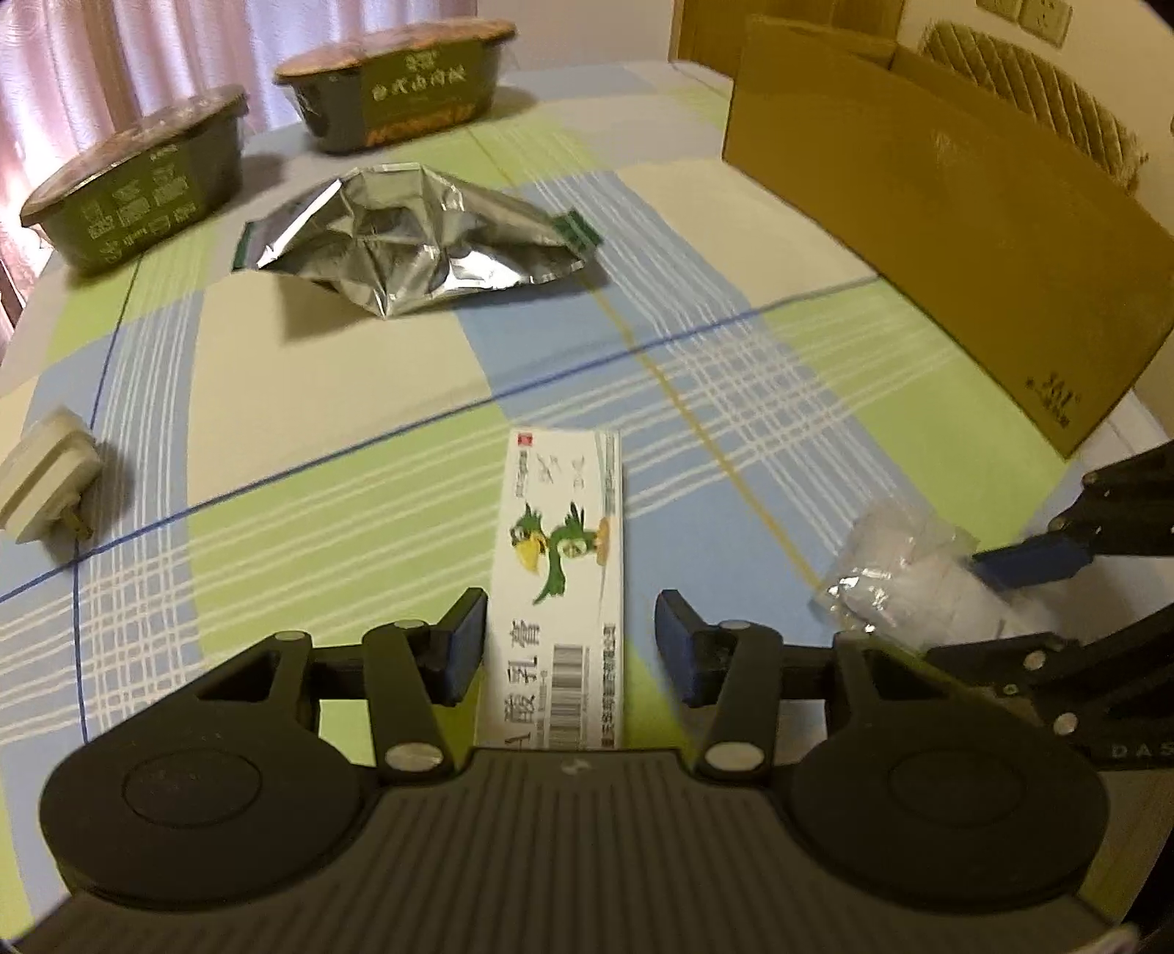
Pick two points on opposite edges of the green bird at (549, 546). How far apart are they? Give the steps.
Real size: about 2.7 cm
Opposite edges: (518, 559), (608, 525)
Size in the image = sqrt((608 - 518)^2 + (559 - 525)^2) = 96 px
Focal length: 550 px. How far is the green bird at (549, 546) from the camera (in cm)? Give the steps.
Depth = focal length * real size / size in the image = 550 * 2.7 / 96 = 15.5 cm
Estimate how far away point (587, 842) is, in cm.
4.7
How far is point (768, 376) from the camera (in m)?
0.242
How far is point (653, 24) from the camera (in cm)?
55.3
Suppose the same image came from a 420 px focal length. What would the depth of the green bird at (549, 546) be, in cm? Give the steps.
Depth = focal length * real size / size in the image = 420 * 2.7 / 96 = 11.8 cm
